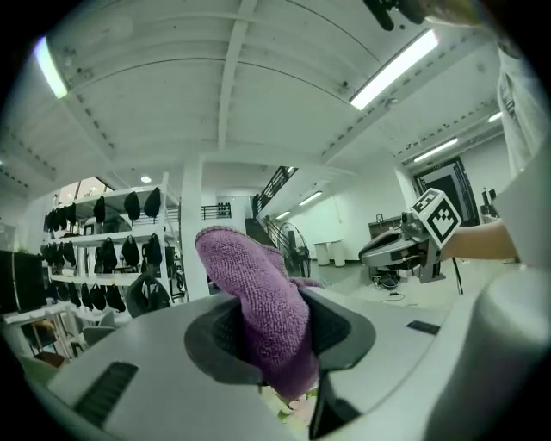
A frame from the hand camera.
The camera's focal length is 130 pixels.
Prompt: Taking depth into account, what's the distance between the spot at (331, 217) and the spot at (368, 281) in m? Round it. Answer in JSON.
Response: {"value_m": 2.2}

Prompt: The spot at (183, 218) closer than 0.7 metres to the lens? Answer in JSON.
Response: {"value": false}

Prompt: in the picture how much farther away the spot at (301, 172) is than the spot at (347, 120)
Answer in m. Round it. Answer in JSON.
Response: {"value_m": 1.6}

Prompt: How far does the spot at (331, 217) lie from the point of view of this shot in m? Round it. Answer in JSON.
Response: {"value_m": 4.1}

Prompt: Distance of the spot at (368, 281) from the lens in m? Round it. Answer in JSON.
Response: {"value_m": 2.5}

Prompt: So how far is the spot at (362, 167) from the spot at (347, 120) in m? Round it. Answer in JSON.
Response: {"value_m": 1.7}

